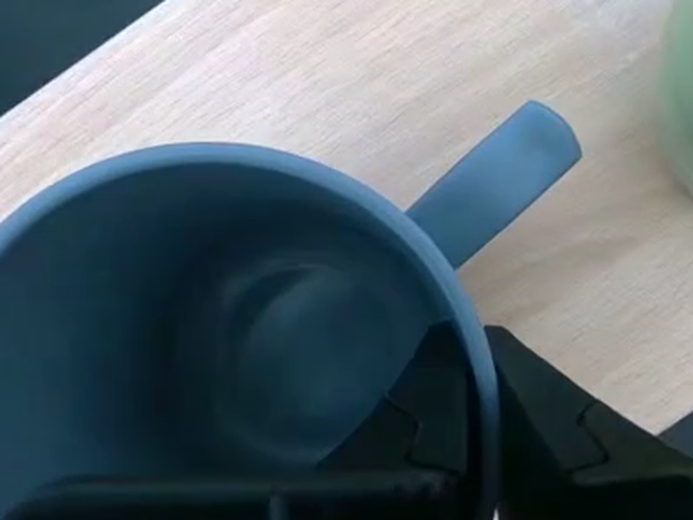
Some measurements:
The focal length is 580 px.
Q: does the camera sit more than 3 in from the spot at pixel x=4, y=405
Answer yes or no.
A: yes
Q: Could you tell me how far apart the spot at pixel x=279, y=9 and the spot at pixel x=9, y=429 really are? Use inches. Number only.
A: 5.2
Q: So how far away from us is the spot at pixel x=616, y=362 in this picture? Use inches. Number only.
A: 6.5
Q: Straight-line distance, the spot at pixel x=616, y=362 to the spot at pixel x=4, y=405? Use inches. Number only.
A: 6.0
